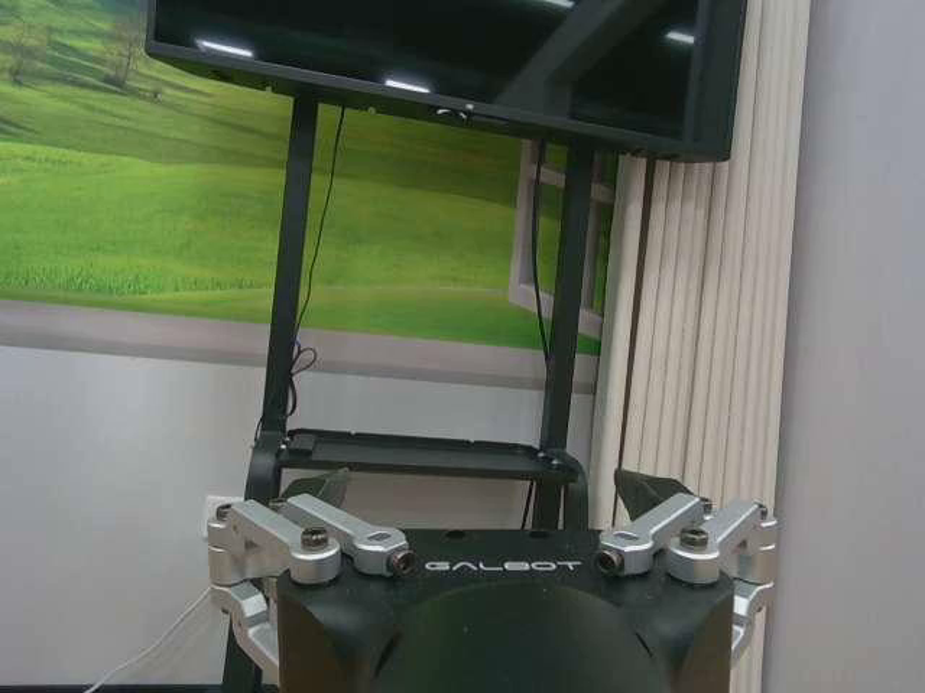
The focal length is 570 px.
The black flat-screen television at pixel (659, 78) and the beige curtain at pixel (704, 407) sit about 61 cm from each other.
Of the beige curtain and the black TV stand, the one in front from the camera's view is the black TV stand.
